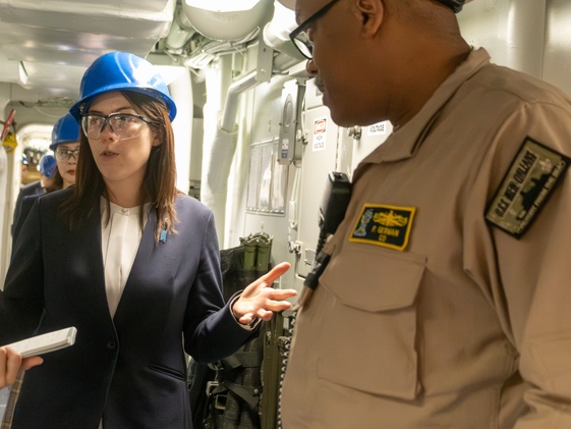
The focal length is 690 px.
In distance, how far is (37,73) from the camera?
5.24 metres

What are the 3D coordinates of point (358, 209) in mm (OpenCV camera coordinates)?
(121, -9, 1178)

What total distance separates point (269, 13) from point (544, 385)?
3400 mm

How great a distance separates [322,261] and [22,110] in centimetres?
716

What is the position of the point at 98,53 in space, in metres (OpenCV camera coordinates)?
(-1.22, -1.05, 4.33)

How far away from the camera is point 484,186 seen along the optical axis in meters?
0.95

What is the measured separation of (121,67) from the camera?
2003mm

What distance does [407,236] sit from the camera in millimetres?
1033

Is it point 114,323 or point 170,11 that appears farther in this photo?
point 170,11

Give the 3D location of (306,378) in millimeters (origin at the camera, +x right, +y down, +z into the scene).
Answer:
(34, 274, 1170)

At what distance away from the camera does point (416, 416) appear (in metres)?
1.02

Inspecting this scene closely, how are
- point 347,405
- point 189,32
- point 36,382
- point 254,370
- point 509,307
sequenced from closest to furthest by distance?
point 509,307 → point 347,405 → point 36,382 → point 254,370 → point 189,32

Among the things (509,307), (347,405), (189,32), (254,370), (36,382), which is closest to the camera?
(509,307)

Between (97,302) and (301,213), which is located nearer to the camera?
(97,302)

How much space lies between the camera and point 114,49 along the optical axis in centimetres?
414

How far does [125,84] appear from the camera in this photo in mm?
1968

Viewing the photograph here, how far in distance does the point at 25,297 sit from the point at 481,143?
142 cm

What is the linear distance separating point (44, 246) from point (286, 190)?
2128 millimetres

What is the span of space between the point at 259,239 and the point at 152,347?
72.5 inches

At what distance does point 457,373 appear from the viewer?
1.00 metres

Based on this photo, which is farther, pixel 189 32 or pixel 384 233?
pixel 189 32

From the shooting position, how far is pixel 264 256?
3642 millimetres

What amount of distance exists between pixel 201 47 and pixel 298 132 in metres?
1.75
